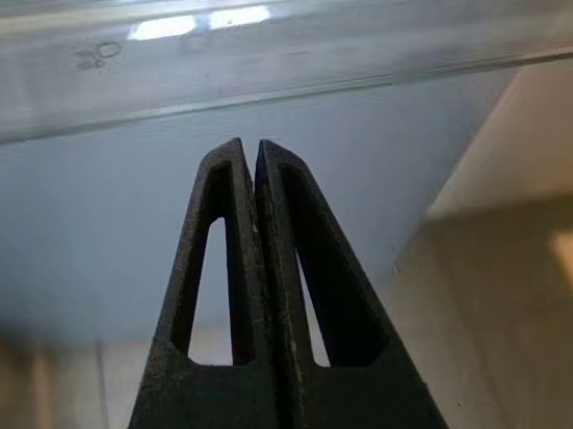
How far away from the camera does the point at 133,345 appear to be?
1028 mm

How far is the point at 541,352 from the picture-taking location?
3.691ft

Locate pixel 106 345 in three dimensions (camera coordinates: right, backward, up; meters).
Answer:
(-0.283, -1.025, -0.204)

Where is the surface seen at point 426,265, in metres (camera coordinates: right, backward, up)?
(0.229, -1.175, -0.085)

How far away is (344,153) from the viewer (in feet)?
2.21

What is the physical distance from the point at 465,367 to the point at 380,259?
276 millimetres

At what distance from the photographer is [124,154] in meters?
0.58

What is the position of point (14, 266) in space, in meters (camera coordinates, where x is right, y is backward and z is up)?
(-0.307, -0.720, -0.059)

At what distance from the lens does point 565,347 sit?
1.13m

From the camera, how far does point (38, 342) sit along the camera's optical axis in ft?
3.17

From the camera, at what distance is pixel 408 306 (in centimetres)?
114.0

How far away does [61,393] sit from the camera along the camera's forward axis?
985mm

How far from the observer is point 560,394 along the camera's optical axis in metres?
1.10
